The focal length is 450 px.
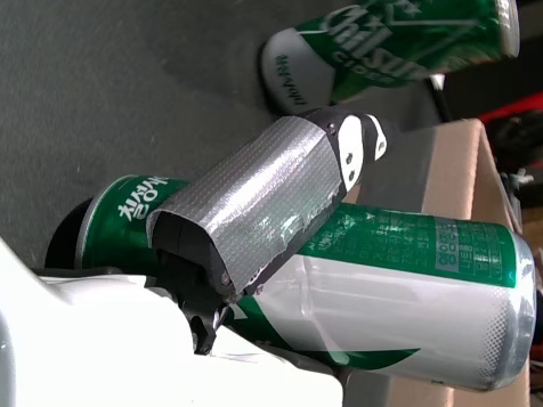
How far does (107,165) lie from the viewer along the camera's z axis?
0.179 m

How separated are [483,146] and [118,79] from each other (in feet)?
0.785

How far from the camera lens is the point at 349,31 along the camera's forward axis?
0.233m

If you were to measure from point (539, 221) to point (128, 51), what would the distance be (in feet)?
14.327

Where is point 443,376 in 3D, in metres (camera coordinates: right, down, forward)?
(0.047, 0.047, 0.118)

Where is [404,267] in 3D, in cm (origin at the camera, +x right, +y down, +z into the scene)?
(3.8, 1.8, 12.6)

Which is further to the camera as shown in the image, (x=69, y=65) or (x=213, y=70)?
(x=213, y=70)

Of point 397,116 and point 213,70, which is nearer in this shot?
point 213,70

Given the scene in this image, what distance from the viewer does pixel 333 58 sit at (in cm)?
24.1

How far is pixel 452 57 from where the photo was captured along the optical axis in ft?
0.714

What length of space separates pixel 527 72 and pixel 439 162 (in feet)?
10.510

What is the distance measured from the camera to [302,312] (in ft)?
0.423

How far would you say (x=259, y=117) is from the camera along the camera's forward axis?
0.264 meters

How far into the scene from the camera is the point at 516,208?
1998 mm

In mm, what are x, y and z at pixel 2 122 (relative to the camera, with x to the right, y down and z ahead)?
(-88, -27, 150)

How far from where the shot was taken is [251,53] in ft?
0.873

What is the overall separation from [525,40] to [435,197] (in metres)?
3.121

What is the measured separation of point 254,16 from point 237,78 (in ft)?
0.160

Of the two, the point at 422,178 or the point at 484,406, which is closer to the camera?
the point at 422,178

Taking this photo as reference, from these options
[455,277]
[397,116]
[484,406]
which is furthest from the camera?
[397,116]

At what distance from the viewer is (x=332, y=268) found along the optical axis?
0.423 ft

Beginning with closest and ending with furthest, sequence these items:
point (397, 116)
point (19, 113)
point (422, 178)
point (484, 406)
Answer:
point (19, 113), point (422, 178), point (484, 406), point (397, 116)
